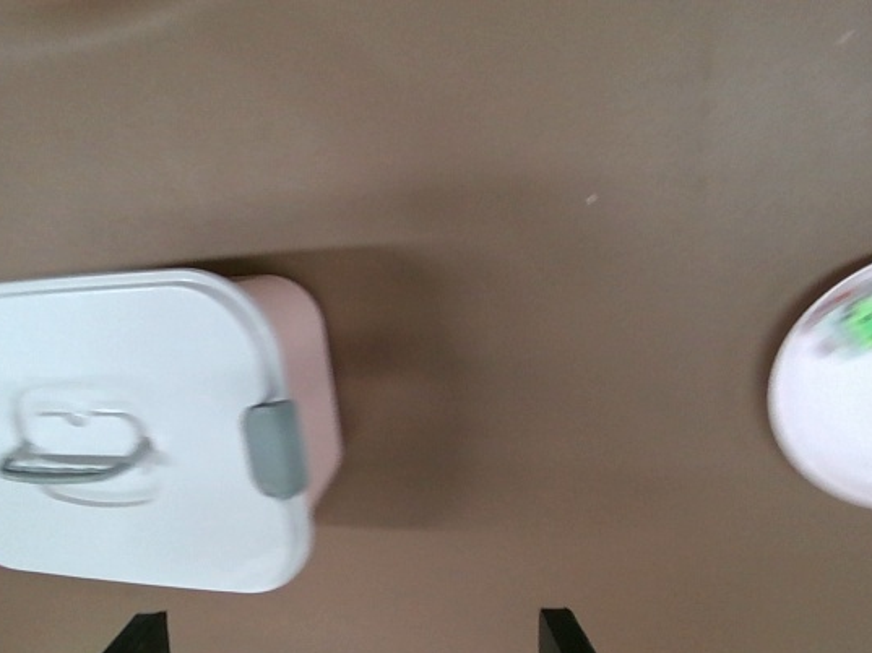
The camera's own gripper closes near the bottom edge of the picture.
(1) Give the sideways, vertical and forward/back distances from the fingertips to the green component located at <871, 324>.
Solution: right: 31.7 centimeters, up: 7.6 centimeters and forward: 24.1 centimeters
